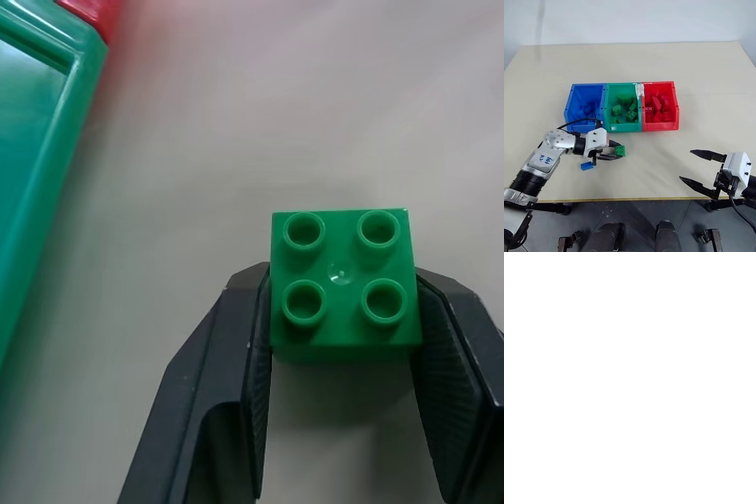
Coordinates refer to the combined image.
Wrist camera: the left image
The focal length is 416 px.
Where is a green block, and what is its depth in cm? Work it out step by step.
Position in the image: (342, 284)
Edge pixels: (271, 286), (416, 282)
Span in pixels = sqrt((416 - 271)^2 + (286 - 282)^2) = 145 px
Actual span: about 2.9 cm
Distance = focal length * actual span / span in pixels = 416 * 2.9 / 145 = 8.3 cm
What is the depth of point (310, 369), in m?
0.099
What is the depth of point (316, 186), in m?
0.119
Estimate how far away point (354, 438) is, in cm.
9.1
